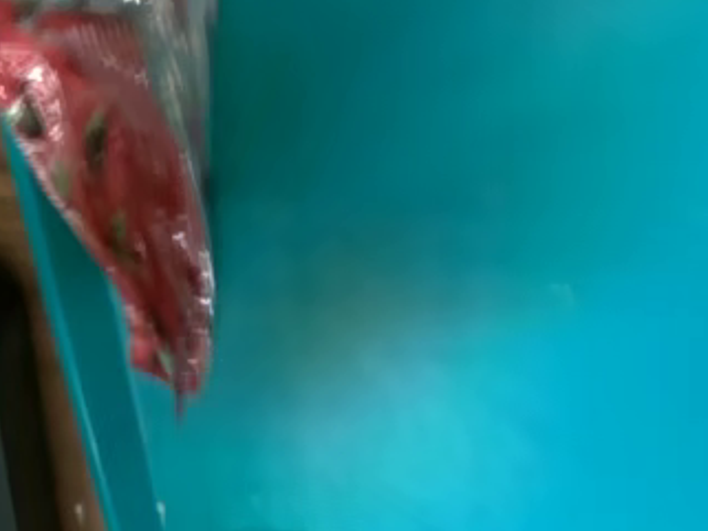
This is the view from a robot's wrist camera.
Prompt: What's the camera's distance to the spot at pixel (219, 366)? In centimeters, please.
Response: 23.3 cm

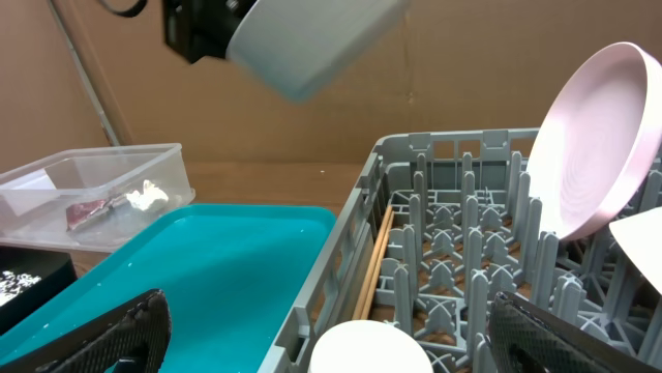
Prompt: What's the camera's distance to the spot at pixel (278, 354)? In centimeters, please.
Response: 18.6 cm

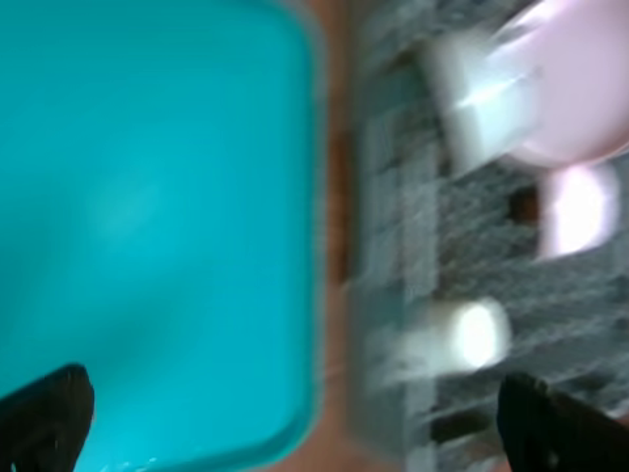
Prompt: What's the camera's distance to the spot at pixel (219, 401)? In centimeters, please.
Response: 36.3 cm

